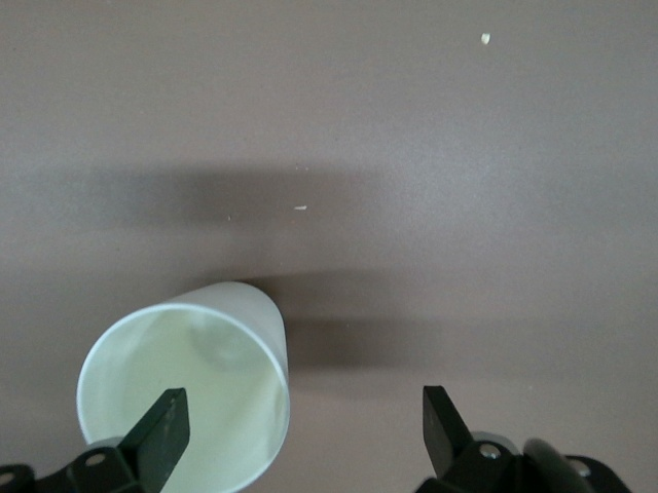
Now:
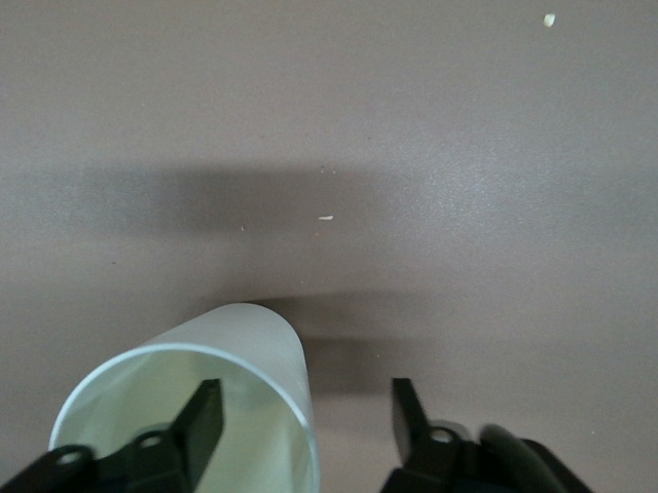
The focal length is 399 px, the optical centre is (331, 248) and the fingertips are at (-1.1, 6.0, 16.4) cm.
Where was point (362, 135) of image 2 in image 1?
[330, 136]
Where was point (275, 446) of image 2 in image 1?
[261, 400]
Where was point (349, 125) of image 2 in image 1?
[319, 128]
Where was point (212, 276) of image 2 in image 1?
[203, 259]
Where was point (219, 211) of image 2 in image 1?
[209, 203]
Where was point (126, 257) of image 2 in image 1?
[129, 244]
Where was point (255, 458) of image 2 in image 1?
[244, 409]
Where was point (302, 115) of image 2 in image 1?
[279, 120]
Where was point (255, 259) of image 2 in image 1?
[240, 244]
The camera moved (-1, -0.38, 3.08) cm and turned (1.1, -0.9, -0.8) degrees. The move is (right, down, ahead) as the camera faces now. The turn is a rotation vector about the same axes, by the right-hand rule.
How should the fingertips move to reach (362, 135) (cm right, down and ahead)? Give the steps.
Match in image 1: (330, 136)
Lens distortion: small
Without the rotation = (330, 136) rotated by (-1.1, 0.9, 0.8) degrees = (338, 144)
Shift in x = 338 − 362 = -24 px
Pixels from centre = 338 − 331 = 7 px
Depth = (focal length × move right − pixels from centre × move ahead) / shift = (399 × (-1) − 7 × 3.08) / (-24) = (-399 − 21.56) / (-24) = -420.56 / (-24) = 17.5 cm
Right of the camera = (x − centre x) × depth / focal length = (362 − 331) × 17.5 / 399 = 1.4 cm
Down from the camera = (y − centre y) × depth / focal length = (135 − 248) × 17.5 / 399 = -5.0 cm
Offset = (right, down, depth) − fingertips = (1.4, -5.0, 17.5) − (-1.1, 6.0, 16.4) = (2.5, -11.0, 1.1) cm
Is that point where the fingertips would close? no
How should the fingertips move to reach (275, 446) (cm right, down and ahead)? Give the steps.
Match in image 1: (261, 400)
Lens distortion: small
Without the rotation = (261, 400) rotated by (-1.1, 0.9, 0.8) degrees = (265, 407)
Shift in y = 407 − 446 = -39 px
Pixels from centre = 407 − 248 = 159 px
Depth = (focal length × move down − pixels from centre × move ahead) / shift = (399 × (-0.38) − 159 × 3.08) / (-39) = (-151.62 − 489.72) / (-39) = -641.34 / (-39) = 16.4 cm
Right of the camera = (x − centre x) × depth / focal length = (275 − 331) × 16.4 / 399 = -2.3 cm
Down from the camera = (y − centre y) × depth / focal length = (446 − 248) × 16.4 / 399 = 8.1 cm
Offset = (right, down, depth) − fingertips = (-2.3, 8.1, 16.4) − (-1.1, 6.0, 16.4) = (-1.2, 2.1, 0.0) cm
Is that point where the fingertips would close? no
